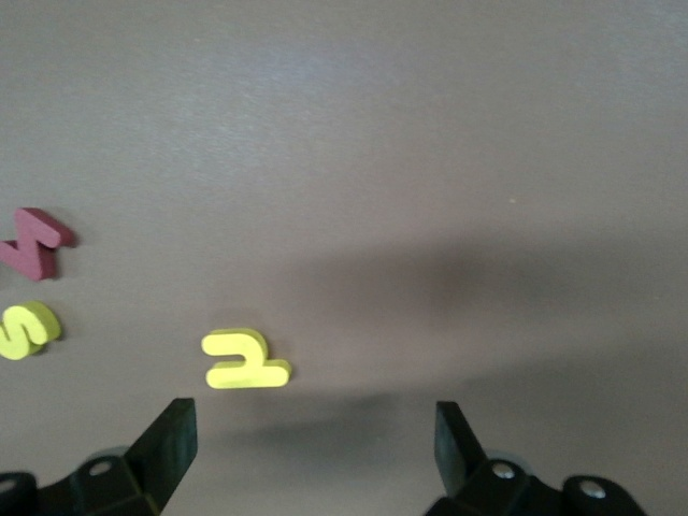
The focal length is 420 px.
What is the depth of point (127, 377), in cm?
18.0
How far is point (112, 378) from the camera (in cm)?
18.0
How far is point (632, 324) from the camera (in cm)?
16.3
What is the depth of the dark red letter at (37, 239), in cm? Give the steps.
Physical size ≈ 2.6 cm
Opposite edges: (19, 271), (51, 216)
Size in the image = √((51 - 19)² + (271 - 216)²) = 64 px
Depth = focal length × physical size / size in the image = 420 × 2.6 / 64 = 17.1 cm
